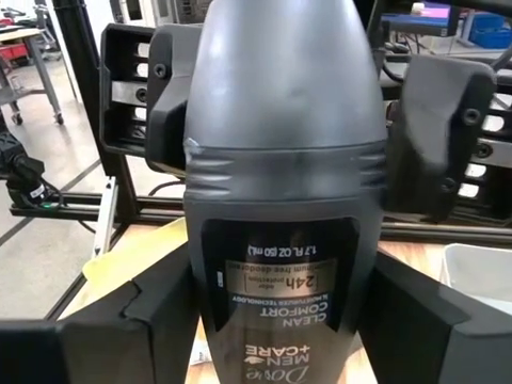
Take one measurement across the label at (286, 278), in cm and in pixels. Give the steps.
Actual span: about 2.4 cm
Endpoints: (226, 279), (334, 278)
Apparent span = sqrt((334 - 226)^2 + (279 - 278)^2) = 108 px
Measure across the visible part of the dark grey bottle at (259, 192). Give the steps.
Actual span: about 4.2 cm
Endpoints: (186, 192), (382, 192)
Apparent span = 382 - 186 = 196 px
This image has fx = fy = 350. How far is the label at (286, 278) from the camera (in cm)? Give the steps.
Depth = focal length * actual span / apparent span = 350 * 2.4 / 108 = 7.8 cm
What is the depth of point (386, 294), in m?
0.078
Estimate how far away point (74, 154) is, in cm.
311.3
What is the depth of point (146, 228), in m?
0.663
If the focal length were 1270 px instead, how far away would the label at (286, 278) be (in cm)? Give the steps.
Depth = focal length * actual span / apparent span = 1270 * 2.4 / 108 = 28.2 cm
